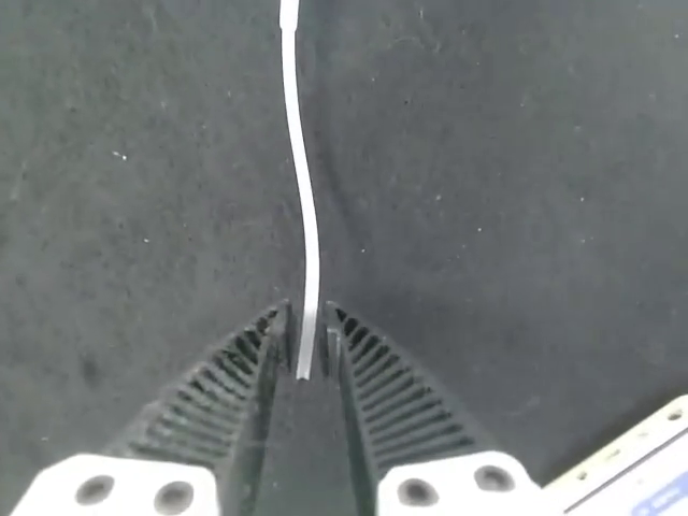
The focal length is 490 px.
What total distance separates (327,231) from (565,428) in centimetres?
9.9

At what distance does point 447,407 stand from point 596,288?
0.088m

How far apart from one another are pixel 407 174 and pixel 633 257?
78 mm

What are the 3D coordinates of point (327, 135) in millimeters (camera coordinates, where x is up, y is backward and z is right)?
(35, -145, -3)

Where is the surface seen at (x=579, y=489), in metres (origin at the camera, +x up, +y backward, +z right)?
(-0.072, -0.148, 0.074)

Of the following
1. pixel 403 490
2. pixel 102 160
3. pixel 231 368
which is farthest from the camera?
pixel 102 160

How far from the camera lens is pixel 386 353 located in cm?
10.9

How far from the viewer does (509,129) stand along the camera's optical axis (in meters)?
0.151

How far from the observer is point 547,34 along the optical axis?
15.1 cm

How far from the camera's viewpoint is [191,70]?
0.457 feet

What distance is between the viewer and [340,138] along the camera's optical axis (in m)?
0.145

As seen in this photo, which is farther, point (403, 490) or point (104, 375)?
point (104, 375)

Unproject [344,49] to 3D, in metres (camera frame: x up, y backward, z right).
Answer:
(0.060, -0.144, 0.002)

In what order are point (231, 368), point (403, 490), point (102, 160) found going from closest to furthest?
point (403, 490) → point (231, 368) → point (102, 160)

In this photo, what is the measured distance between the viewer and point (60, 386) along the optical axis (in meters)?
0.139

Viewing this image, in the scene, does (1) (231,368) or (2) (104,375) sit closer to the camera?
(1) (231,368)

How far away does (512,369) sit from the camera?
153 millimetres

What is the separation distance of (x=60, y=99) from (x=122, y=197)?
3.1 centimetres

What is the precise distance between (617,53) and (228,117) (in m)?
0.123

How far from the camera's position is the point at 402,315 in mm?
149

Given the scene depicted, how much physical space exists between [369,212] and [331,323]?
0.135ft

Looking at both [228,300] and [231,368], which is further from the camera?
[228,300]

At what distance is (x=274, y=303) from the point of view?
0.144 meters
